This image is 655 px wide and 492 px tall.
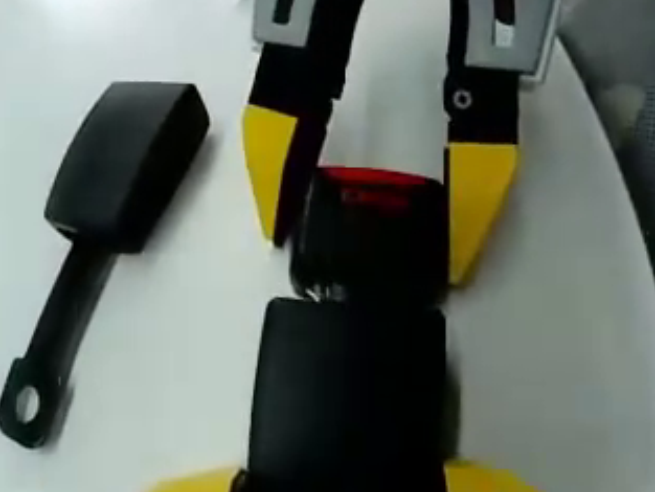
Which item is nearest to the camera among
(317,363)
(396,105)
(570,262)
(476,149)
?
(317,363)

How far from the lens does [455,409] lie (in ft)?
0.435

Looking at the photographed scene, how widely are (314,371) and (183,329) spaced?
0.065 m

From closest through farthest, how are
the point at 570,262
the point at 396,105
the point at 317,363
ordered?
the point at 317,363
the point at 570,262
the point at 396,105

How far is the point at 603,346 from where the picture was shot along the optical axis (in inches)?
5.50

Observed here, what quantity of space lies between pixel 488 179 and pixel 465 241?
0.022 m

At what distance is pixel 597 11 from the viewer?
220 mm

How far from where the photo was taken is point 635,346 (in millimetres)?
138

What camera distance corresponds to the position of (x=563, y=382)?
134mm

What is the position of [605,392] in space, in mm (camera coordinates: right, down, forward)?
(100, 52, 131)

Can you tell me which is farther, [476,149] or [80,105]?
[80,105]

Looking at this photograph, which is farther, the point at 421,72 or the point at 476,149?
the point at 421,72

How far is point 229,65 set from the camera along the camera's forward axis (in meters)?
0.228

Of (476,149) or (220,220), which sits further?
(220,220)

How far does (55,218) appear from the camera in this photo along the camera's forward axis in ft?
0.503

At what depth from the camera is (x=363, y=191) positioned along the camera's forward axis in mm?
145

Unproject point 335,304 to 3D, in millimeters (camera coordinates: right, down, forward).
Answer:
(2, 15, 115)

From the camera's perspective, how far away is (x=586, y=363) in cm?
13.7

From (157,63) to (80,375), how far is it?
0.183 meters

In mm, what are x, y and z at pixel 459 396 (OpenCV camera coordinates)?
(43, 49, 135)

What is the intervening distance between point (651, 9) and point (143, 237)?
0.933ft

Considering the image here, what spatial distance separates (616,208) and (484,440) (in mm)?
122

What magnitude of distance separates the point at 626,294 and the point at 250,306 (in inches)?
5.83
